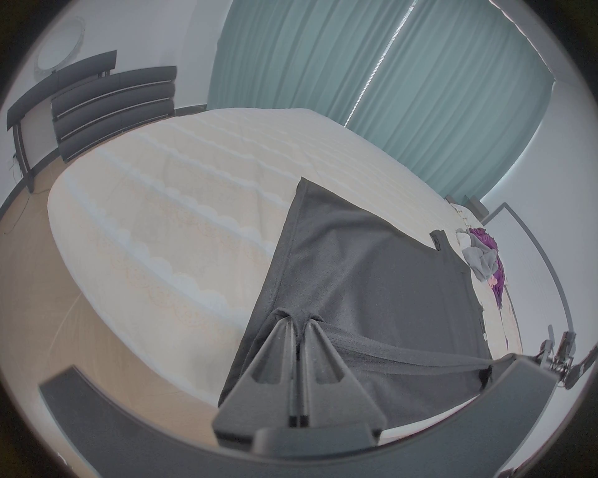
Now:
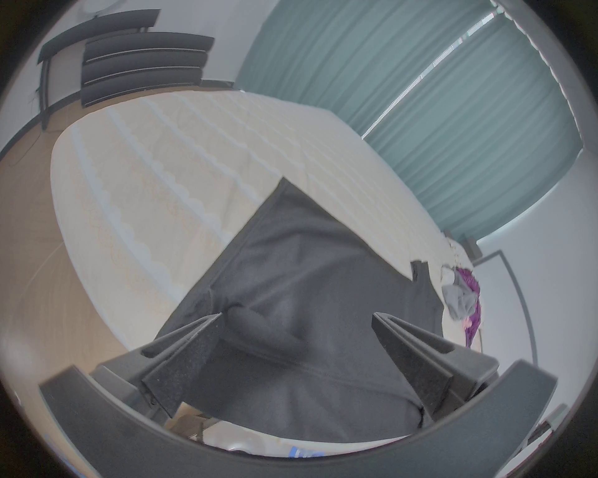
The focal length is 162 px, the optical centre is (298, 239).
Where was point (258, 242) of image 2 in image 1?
[302, 245]
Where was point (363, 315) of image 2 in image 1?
[409, 293]
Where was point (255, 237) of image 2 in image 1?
[297, 241]
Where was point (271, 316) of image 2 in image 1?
[339, 314]
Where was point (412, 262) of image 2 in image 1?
[431, 233]
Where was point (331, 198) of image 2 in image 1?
[345, 189]
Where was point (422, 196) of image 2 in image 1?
[417, 169]
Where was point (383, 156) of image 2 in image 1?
[370, 139]
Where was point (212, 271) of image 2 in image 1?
[269, 284]
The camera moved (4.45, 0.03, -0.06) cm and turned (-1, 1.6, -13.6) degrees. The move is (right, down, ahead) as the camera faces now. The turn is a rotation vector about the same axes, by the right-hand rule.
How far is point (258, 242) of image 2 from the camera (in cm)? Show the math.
Same point in image 1: (302, 245)
Lens distortion: small
With the camera's turn undone = (302, 245) rotated by (1, -1.6, 13.6) degrees = (296, 242)
Parallax in x = 296 - 258 = 38 px
Pixels from centre = 296 - 298 = -2 px
Depth = (focal length × move right - pixels from centre × move ahead) / parallax = (162 × 4.45 - (-2) × (-0.06)) / 38 = (720.9 - 0.12) / 38 = 720.78 / 38 = 19.0 cm
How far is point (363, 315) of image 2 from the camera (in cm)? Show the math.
Same point in image 1: (409, 293)
Lens distortion: too large to triangulate
Depth by eye ≈ 21.5 cm
